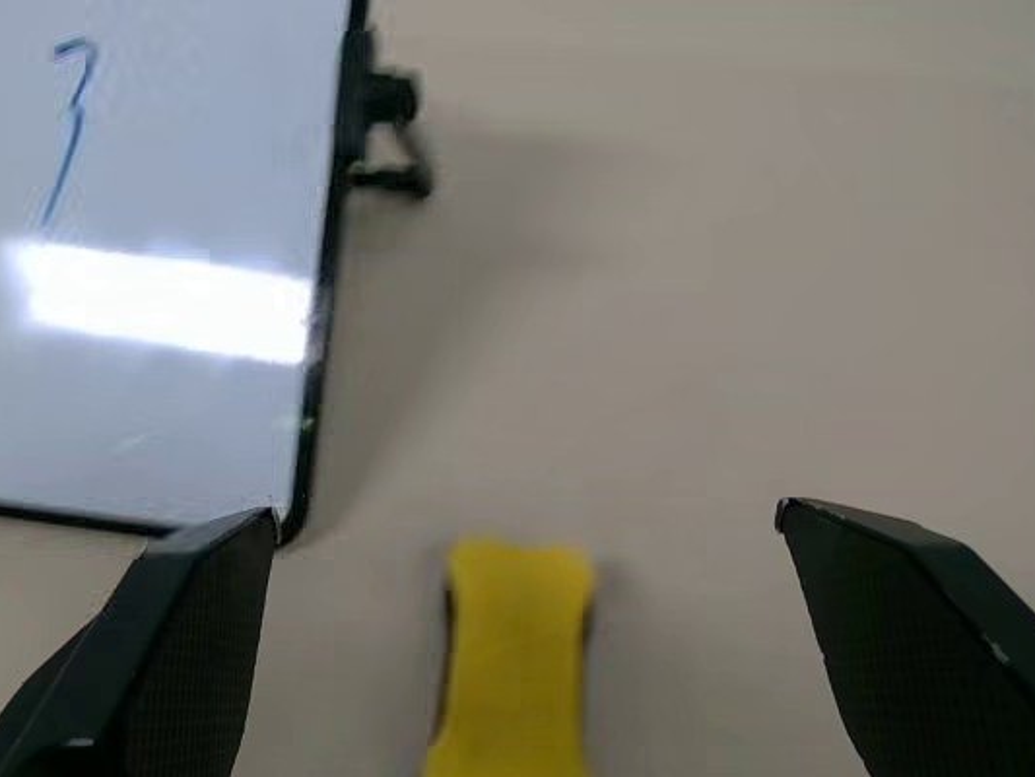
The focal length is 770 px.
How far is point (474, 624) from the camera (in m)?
0.180
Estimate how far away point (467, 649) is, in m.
0.177
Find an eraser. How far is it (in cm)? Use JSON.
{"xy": [513, 700], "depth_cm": 17.2}
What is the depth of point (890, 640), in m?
0.078
